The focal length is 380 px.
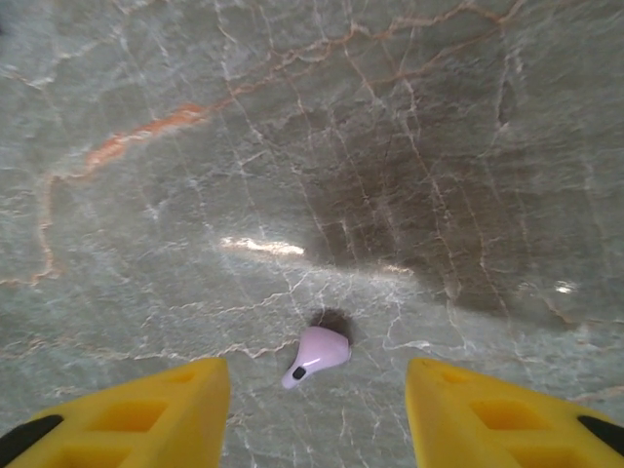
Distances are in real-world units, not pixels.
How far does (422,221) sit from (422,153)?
0.02 metres

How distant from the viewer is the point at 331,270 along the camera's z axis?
0.12 m

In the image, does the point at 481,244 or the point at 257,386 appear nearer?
the point at 481,244

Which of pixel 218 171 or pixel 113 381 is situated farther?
pixel 113 381

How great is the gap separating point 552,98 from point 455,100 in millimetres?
21

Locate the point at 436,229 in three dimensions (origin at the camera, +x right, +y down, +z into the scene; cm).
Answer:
(3.3, 0.0, 10.4)

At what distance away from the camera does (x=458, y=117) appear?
0.09 metres

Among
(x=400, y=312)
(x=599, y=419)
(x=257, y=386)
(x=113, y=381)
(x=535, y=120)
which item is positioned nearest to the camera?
(x=599, y=419)

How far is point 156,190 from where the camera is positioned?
0.13 m

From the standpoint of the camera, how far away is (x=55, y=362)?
18.3cm

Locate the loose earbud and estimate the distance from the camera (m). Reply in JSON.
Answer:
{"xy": [314, 356], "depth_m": 0.118}

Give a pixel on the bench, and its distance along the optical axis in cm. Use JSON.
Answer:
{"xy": [390, 146], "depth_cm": 10.0}

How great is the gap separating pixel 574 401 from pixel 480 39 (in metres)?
0.10

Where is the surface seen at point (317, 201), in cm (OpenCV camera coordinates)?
(0.0, -0.9, 11.2)

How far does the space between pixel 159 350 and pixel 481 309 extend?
0.410 ft

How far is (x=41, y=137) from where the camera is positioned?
135mm

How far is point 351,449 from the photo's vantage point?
5.66 inches

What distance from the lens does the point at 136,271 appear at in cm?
14.4

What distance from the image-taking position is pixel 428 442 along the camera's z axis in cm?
7.7
